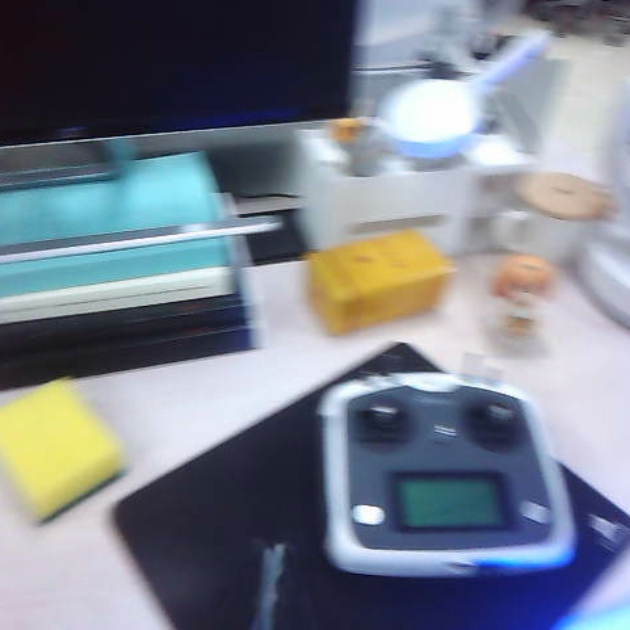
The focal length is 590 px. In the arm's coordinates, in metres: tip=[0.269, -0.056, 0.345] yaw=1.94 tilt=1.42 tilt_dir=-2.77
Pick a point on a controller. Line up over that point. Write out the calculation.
Controller: pixel (445, 471)
Spot straight below the gripper: below the picture
Offset right in the picture: about 0.091 m
Offset up in the picture: about 0.225 m
Picture right, in the arm's axes = (cos(yaw), sin(yaw)) = (cos(1.94), sin(1.94)) = (-0.361, 0.933)
Picture up, in the arm's axes = (-sin(yaw), cos(yaw)) = (-0.933, -0.361)
Move = offset right * picture right + offset up * picture up = 0.091 * (-0.361, 0.933) + 0.225 * (-0.933, -0.361) = (-0.243, 0.004) m
Goal = tip + move = (0.269, -0.056) + (-0.243, 0.004) = (0.026, -0.052) m
Length of the move = sqrt((-0.243)^2 + 0.004^2) = 0.243 m
Lined up before moving (within 0.02 m)? 0.243 >= 0.02, so no
